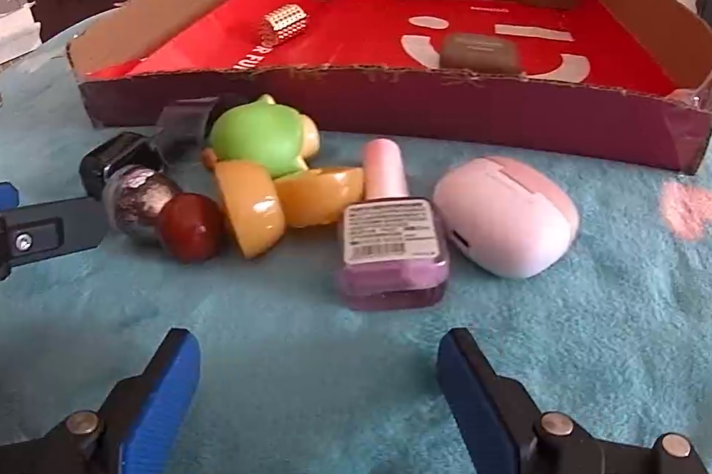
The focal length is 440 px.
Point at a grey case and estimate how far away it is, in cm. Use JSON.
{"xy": [481, 52], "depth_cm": 22.8}
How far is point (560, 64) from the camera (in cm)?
25.5
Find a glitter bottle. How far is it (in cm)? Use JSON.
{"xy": [140, 203], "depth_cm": 16.2}
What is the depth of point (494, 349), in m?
0.121
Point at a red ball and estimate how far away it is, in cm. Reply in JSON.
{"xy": [188, 226], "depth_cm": 15.5}
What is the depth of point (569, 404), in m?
0.102
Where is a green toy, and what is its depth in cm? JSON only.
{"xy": [264, 139], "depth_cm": 17.2}
